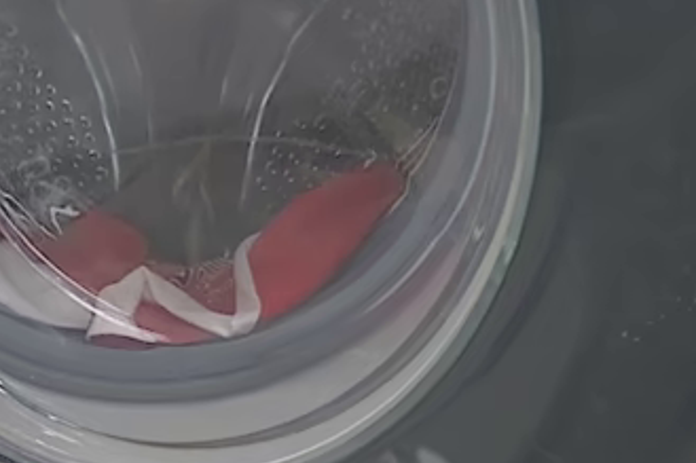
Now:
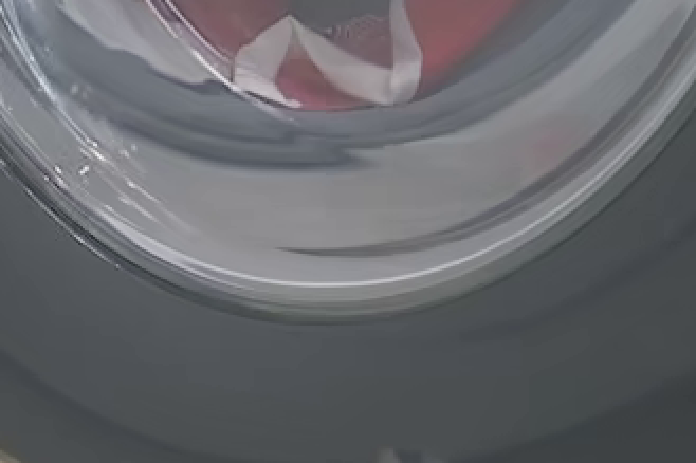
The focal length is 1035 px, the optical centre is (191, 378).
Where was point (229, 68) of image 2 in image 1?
[93, 306]
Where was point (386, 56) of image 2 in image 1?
[229, 299]
